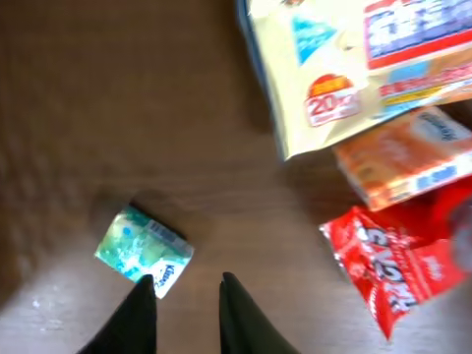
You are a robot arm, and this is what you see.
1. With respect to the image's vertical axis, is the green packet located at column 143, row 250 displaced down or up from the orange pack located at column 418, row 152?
down
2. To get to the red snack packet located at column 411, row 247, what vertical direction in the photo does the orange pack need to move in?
down
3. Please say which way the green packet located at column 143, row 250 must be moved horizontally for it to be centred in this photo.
right
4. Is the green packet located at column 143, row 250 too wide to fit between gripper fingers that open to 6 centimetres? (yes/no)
yes
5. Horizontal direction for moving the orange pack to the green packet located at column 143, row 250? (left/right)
left
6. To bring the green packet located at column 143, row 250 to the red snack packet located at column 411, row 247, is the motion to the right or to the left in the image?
right
